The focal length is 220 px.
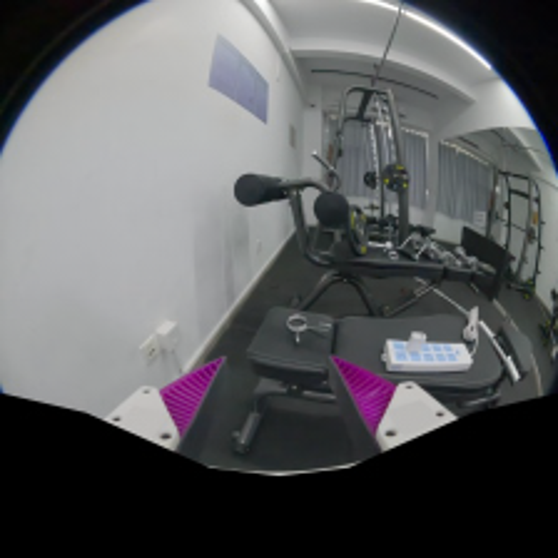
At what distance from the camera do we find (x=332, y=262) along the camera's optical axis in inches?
42.52

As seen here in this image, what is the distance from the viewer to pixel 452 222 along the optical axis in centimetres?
370.9

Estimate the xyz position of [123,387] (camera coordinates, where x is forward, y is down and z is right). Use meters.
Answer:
(0.531, 0.381, -0.544)

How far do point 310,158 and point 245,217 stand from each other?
2.896 metres

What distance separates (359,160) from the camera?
3838 mm

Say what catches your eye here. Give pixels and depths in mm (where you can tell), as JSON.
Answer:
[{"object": "dark table", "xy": [295, 374], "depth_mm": 535}, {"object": "cable", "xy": [297, 330]}, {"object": "white wall socket", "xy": [160, 335], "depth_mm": 737}, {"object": "white power strip", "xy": [427, 359], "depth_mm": 447}]

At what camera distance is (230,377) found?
1046 mm

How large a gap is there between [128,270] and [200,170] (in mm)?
580

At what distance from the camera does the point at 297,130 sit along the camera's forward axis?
2.880 meters

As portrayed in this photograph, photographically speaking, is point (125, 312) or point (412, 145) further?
point (412, 145)

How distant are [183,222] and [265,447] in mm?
1013

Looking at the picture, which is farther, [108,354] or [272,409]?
[272,409]

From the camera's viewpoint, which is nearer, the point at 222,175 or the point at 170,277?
the point at 170,277

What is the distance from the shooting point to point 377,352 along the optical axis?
537mm

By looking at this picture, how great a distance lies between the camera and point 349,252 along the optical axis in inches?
42.58

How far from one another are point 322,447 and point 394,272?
34.61 inches

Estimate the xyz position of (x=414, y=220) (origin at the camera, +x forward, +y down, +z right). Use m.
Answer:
(4.044, -1.284, 3.013)

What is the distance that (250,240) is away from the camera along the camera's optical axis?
169.3 centimetres
